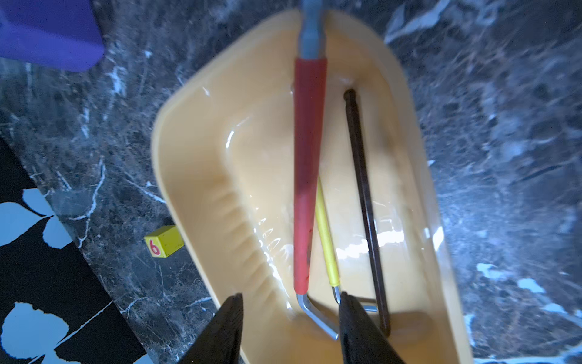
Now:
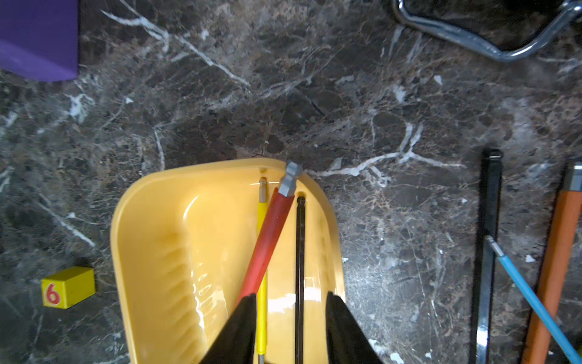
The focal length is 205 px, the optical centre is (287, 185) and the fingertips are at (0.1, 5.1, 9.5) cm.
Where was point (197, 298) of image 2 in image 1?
[261, 240]
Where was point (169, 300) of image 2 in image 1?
[232, 245]
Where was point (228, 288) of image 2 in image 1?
[289, 230]
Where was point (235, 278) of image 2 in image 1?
[294, 217]
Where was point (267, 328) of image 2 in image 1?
[338, 262]
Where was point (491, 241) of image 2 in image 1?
out of view
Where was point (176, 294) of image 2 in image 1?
[238, 239]
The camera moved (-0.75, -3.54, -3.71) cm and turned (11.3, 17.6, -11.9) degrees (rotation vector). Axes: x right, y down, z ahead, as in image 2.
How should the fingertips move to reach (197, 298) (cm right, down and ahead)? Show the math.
In image 1: (261, 240)
Lens distortion: small
Without the rotation = (261, 240) rotated by (-11.3, -17.6, 11.9) degrees = (169, 280)
Disparity in x = 169 - 197 = -28 px
Pixels from centre = 169 - 287 = -118 px
Depth = (focal length * move right - pixels from centre * move ahead) / disparity = (205 * (-0.75) - (-118) * (-3.71)) / (-28) = (-153.75 - 437.78) / (-28) = -591.53 / (-28) = 21.1 cm
Right of the camera ≈ -9.3 cm
Down from the camera ≈ 10.9 cm
From the fingertips = (right, down, depth) - fingertips = (-9.3, 10.9, 21.1) - (0.1, 5.1, 9.5) = (-9.4, 5.8, 11.6) cm
Between the fingers? no
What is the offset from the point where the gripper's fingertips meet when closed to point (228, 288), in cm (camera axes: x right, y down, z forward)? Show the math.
In image 1: (289, 230)
Lens distortion: small, but non-square pixels can throw off triangulation
Estimated depth ≈ 21.4 cm
Right of the camera ≈ -6.2 cm
Down from the camera ≈ 10.1 cm
From the fingertips = (right, down, depth) - fingertips = (-6.2, 10.1, 21.4) - (0.1, 5.1, 9.5) = (-6.3, 5.0, 11.9) cm
Between the fingers? no
